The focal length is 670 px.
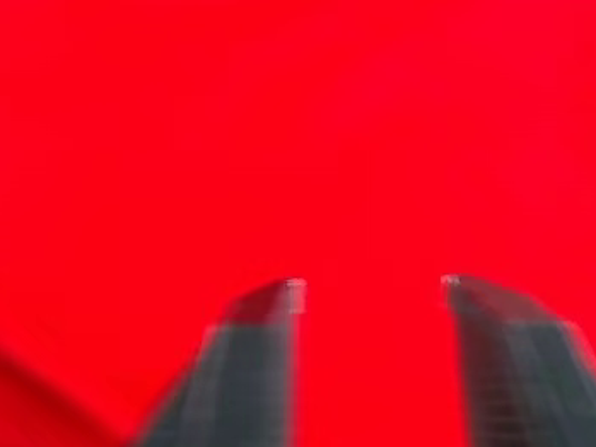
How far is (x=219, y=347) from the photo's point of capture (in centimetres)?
7.3

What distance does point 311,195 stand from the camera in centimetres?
18.4

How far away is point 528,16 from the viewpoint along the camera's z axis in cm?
23.8

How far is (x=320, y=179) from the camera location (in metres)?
0.19

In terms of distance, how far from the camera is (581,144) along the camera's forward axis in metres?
0.20

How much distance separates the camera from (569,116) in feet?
0.67

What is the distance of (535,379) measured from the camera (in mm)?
67

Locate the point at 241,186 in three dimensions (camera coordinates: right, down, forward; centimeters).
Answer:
(-1.5, -1.0, 18.5)

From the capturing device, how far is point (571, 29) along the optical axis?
0.23 meters

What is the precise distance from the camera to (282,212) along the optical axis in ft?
0.59
